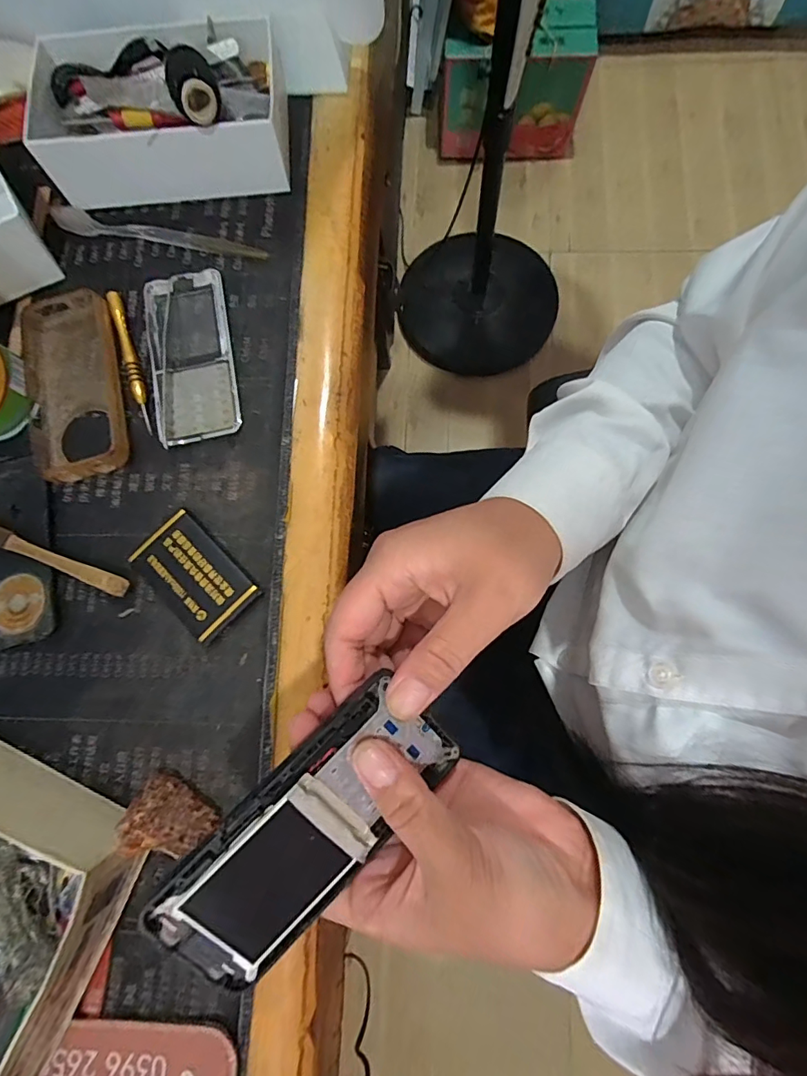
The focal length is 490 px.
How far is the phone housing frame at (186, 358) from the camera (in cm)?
34.2
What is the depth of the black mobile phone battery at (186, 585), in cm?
30.9
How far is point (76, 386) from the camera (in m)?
0.33
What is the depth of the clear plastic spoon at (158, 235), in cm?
36.2
